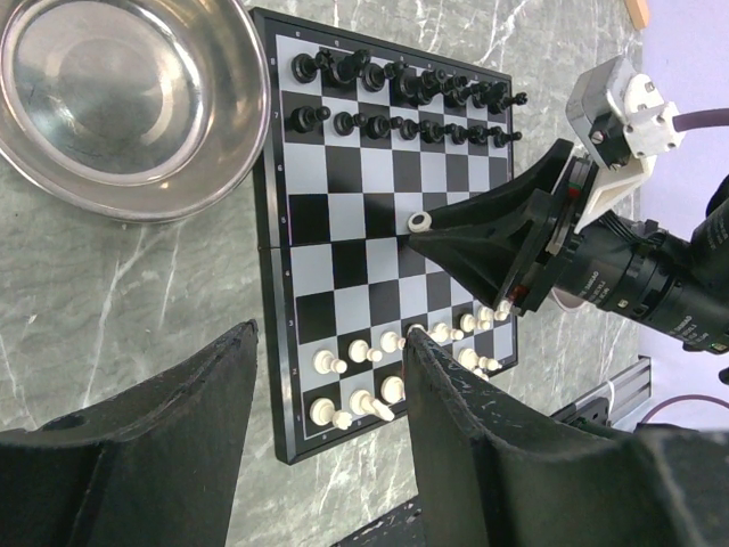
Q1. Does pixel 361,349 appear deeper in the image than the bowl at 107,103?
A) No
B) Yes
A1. B)

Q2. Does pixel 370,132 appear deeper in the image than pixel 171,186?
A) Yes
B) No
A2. A)

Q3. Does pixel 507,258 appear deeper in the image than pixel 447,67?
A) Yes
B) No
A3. B)

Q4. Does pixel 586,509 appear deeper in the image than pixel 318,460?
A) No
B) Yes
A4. A)

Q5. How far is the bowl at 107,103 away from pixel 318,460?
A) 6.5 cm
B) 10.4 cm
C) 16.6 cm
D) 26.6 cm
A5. D)

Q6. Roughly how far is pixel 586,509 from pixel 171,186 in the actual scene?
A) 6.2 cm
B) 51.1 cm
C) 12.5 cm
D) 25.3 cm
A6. D)

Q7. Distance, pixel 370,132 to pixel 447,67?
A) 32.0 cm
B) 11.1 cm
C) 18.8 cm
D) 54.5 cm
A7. B)

